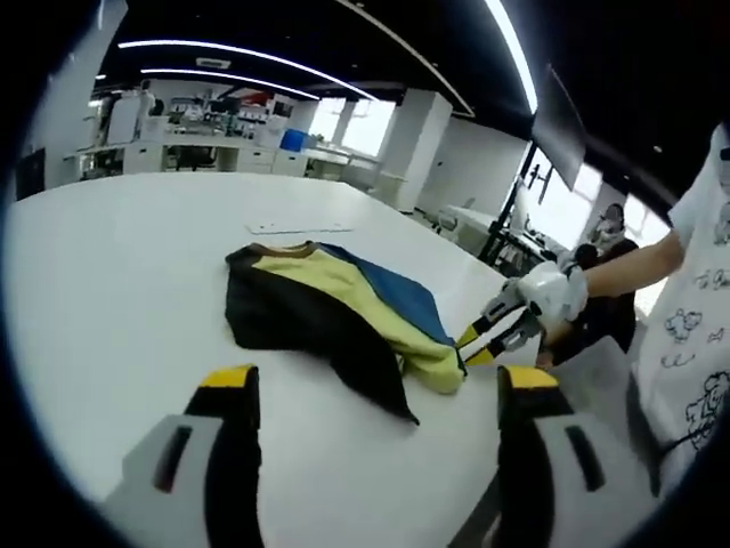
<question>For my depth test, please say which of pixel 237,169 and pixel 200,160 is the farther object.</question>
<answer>That would be pixel 200,160.</answer>
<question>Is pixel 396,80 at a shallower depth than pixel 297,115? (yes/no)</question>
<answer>Yes</answer>
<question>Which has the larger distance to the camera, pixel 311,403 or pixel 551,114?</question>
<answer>Farther: pixel 551,114</answer>
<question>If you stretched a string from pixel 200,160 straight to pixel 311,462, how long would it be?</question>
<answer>Straight line: 3.39 meters.</answer>
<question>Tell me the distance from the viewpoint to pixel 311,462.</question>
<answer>I'd say 0.15 meters.</answer>
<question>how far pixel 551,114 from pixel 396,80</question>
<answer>Around 4.69 meters, point to point.</answer>
